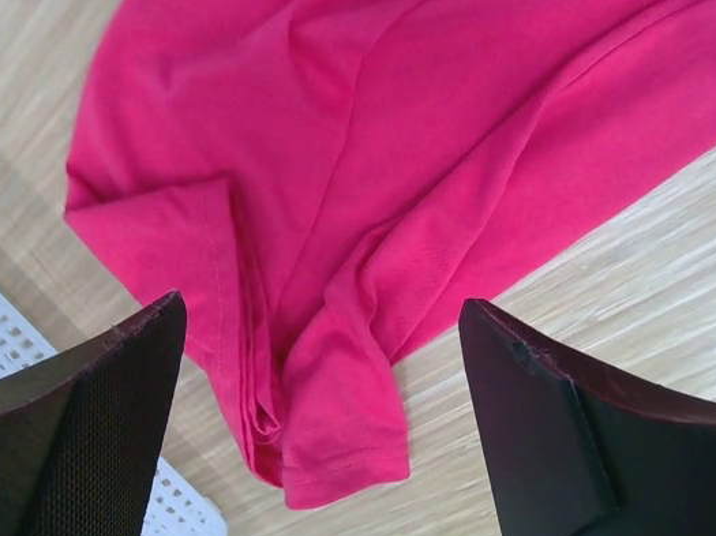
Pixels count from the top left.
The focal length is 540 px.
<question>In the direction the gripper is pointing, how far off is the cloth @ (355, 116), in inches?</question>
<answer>4.2 in</answer>
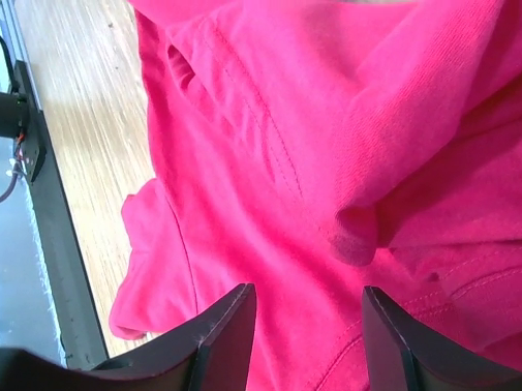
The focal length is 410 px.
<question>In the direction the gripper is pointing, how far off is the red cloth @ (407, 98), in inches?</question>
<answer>0.5 in</answer>
